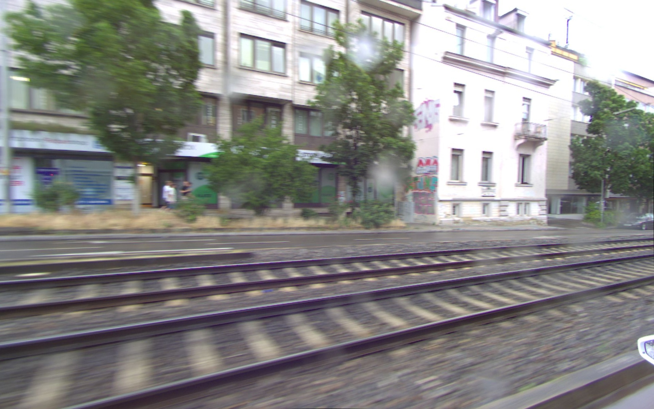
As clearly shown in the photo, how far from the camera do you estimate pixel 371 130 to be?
17790 mm

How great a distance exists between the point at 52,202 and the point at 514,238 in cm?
1869

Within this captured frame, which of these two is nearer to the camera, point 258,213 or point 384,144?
point 258,213

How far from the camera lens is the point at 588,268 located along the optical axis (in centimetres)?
826

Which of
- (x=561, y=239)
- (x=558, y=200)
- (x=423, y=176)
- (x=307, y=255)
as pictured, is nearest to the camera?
(x=307, y=255)

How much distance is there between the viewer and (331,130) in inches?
749

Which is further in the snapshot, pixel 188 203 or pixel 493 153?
pixel 493 153

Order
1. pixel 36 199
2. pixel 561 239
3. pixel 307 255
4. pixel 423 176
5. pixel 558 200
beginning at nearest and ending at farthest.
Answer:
pixel 307 255 → pixel 561 239 → pixel 36 199 → pixel 423 176 → pixel 558 200

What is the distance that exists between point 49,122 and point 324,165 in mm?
14689

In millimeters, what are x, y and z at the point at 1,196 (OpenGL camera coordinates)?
(-15108, 484, -15458)

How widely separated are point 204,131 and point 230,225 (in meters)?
7.00

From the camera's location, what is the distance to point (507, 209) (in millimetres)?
26003

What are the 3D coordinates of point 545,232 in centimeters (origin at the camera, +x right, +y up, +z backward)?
(1038, -117, -1609)

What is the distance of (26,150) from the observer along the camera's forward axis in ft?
51.7

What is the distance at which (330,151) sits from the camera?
19117 mm

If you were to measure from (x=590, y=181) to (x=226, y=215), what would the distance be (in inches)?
1328

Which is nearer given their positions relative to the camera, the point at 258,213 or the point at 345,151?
the point at 258,213

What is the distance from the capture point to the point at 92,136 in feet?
52.7

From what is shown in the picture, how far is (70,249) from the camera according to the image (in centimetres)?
667

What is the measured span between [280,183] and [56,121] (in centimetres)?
1057

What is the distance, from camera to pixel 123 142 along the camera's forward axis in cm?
1471

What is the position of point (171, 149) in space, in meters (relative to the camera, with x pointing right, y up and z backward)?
(-8.75, 3.05, -18.55)

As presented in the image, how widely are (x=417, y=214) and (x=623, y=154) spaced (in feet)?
69.9
